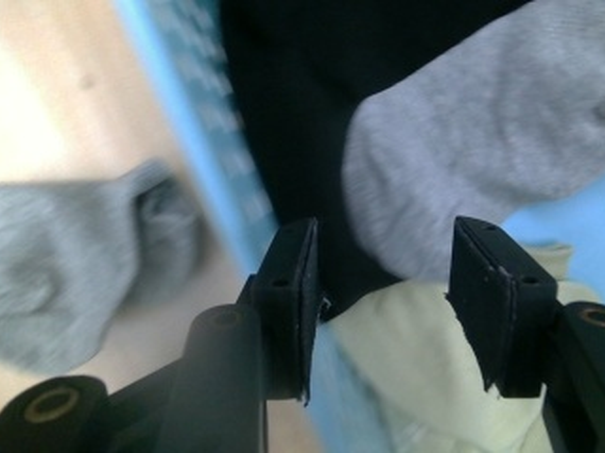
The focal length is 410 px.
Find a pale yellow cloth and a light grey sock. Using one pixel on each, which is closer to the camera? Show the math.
Pale yellow cloth: at (403, 344), depth ~ 19.2 cm
Light grey sock: at (549, 97), depth ~ 15.8 cm
Comparison: 15.8 < 19.2
Answer: light grey sock
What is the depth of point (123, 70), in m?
0.184
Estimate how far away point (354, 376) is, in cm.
19.2
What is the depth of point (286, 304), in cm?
7.2
